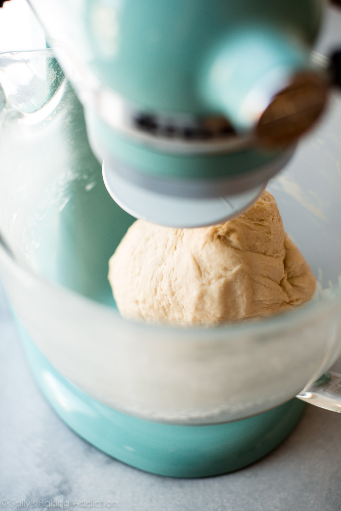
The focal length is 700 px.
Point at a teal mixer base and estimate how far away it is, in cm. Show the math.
Location: (162, 437)
Edge pixels: (43, 394), (266, 453)
Apparent size = sqrt((266 - 43)^2 + (453 - 394)^2) = 231 px
Real size ≈ 18.3 cm
Distance from the camera = focal length * real size / apparent size = 700 * 18.3 / 231 = 55.5 cm
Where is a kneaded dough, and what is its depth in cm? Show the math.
Location: (209, 270)
Edge pixels: (110, 280), (306, 263)
Apparent size = sqrt((306 - 110)^2 + (280 - 263)^2) = 197 px
Real size ≈ 15.6 cm
Distance from the camera = focal length * real size / apparent size = 700 * 15.6 / 197 = 55.4 cm
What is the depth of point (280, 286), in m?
0.563
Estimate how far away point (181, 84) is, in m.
0.345
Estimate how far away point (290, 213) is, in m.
0.660
